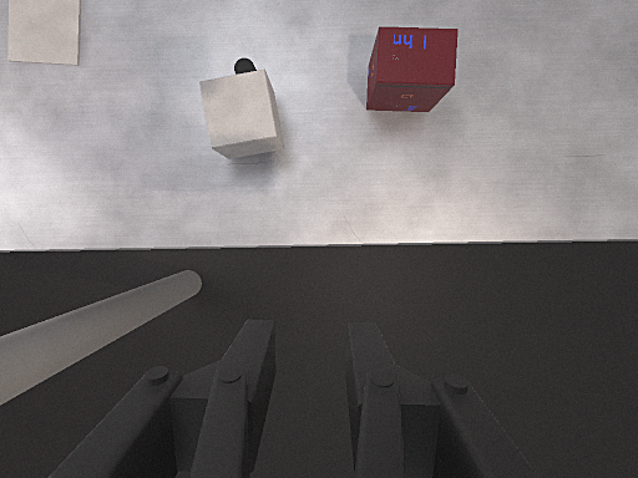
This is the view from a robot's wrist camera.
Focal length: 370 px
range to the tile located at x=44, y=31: 0.361m
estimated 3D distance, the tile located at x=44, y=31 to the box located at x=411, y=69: 0.359m
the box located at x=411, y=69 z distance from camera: 0.286m
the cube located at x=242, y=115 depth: 0.308m
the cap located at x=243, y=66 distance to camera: 0.344m
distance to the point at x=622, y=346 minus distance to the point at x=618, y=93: 0.877m
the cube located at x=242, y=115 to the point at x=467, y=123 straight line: 0.217m
